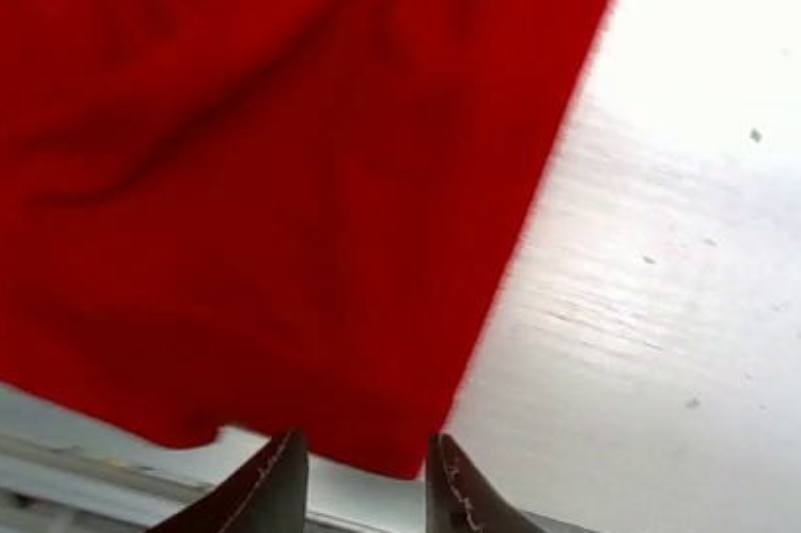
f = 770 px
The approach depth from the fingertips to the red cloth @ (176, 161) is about 5.6 cm.
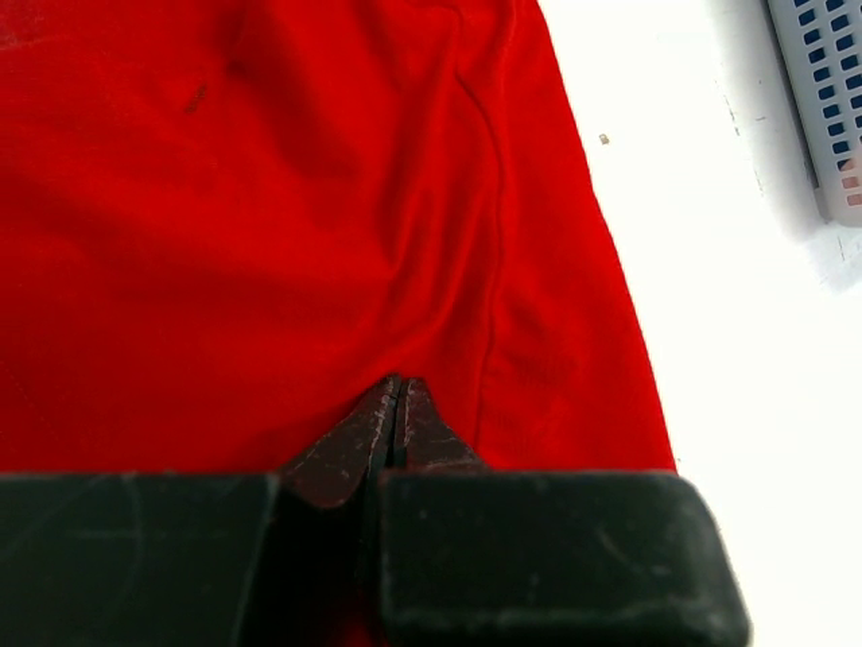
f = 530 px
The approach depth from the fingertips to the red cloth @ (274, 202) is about 2.9 cm.
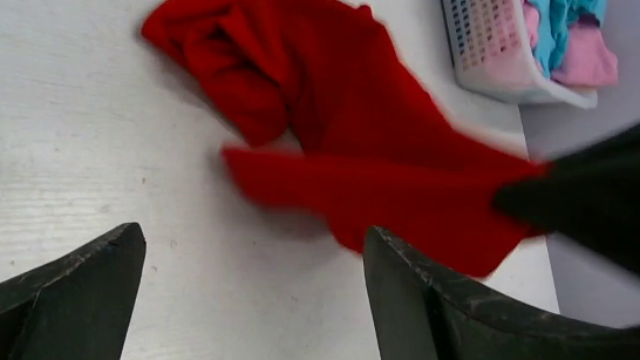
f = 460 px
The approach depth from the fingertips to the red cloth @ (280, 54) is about 20.5 cm.
